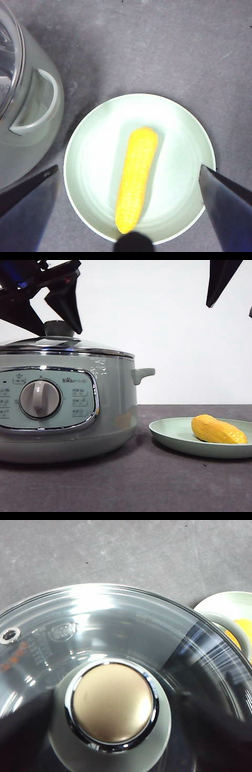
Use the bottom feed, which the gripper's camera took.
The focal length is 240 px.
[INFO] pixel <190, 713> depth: 11.5 cm
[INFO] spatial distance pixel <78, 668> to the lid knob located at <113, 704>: 3.3 cm
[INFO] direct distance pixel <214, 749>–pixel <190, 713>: 2.2 cm
